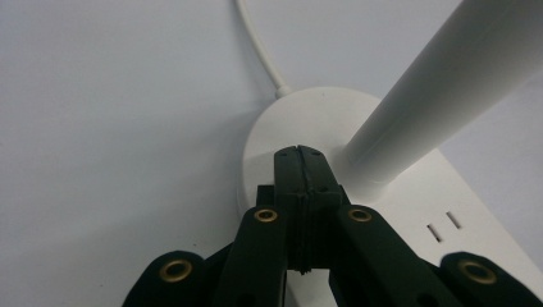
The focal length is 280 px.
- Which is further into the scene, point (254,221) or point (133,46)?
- Point (133,46)
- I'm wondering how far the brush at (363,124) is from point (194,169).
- I can't answer that: there isn't a brush in the photo.
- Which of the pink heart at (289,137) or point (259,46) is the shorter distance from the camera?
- I don't see a pink heart.
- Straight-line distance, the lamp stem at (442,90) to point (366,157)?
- 1.4 inches
